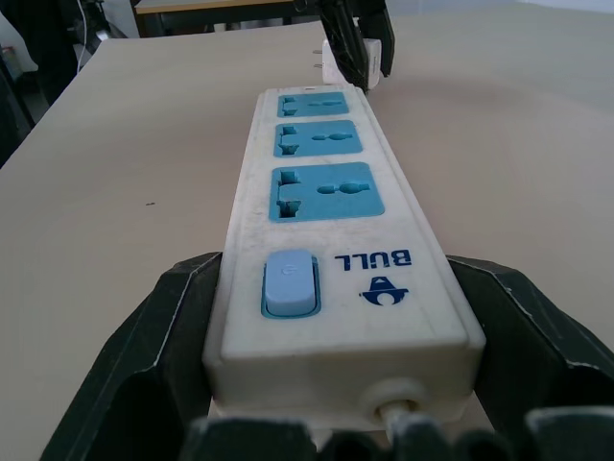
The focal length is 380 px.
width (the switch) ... 1 cm
